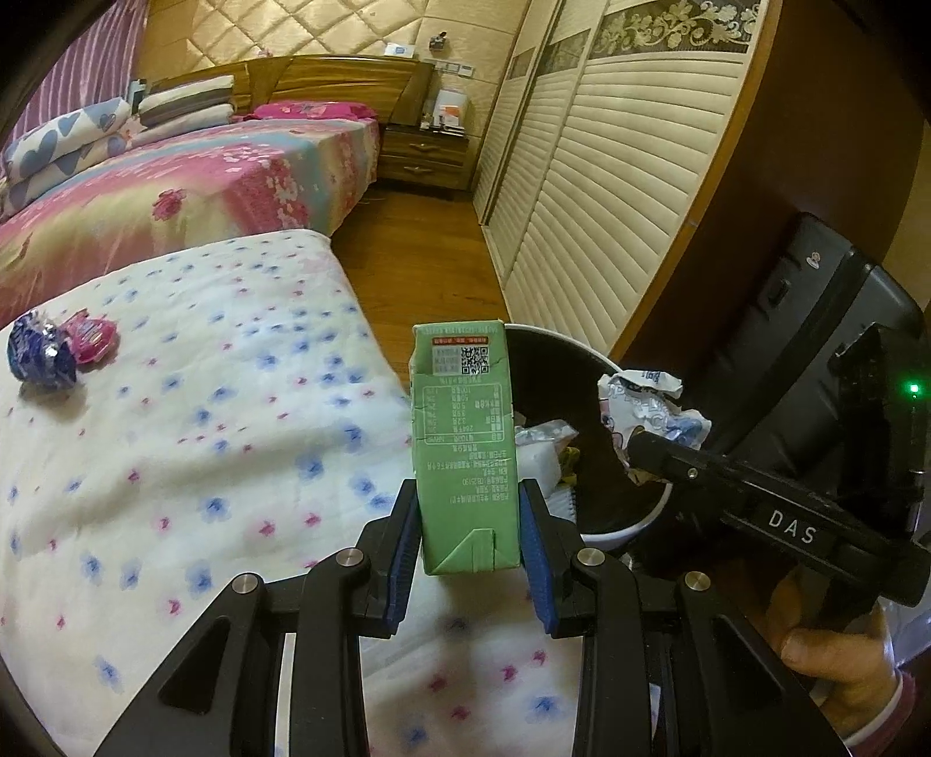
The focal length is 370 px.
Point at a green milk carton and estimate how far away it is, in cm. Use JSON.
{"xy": [462, 442], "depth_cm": 11.0}
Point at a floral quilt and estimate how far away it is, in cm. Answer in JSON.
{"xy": [192, 442], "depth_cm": 14.1}
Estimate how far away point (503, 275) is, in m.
1.397
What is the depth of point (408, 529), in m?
0.092
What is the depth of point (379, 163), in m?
1.772
